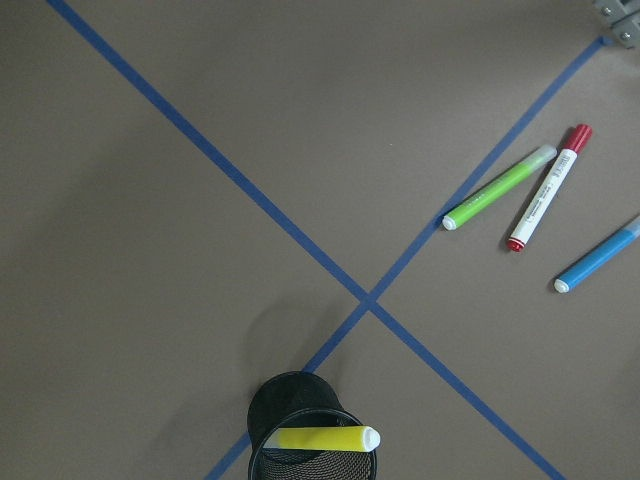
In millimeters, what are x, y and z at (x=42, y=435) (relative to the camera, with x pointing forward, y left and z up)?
(373, 224, -157)

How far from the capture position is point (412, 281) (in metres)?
0.435

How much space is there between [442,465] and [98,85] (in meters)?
0.457

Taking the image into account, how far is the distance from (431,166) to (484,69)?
0.356 feet

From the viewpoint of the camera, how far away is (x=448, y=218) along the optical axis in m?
0.430

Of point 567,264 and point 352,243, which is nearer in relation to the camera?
point 352,243

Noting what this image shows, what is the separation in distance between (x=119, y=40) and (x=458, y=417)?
1.483ft

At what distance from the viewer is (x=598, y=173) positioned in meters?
0.473

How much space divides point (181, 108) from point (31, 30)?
0.127 m

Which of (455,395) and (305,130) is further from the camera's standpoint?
(455,395)

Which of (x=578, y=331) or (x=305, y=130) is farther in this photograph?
(x=578, y=331)

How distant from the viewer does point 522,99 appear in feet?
1.489

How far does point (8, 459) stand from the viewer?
1.207ft

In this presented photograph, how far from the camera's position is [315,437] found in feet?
1.097

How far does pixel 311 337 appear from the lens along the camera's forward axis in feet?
1.365

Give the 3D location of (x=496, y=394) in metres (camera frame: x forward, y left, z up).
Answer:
(0.454, -0.173, -0.150)

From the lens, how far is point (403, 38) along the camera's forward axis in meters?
0.427

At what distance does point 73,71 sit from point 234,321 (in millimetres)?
242

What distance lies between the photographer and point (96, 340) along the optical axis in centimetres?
38.0

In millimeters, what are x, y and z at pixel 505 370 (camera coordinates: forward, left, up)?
(456, -182, -126)

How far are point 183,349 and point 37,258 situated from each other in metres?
0.137
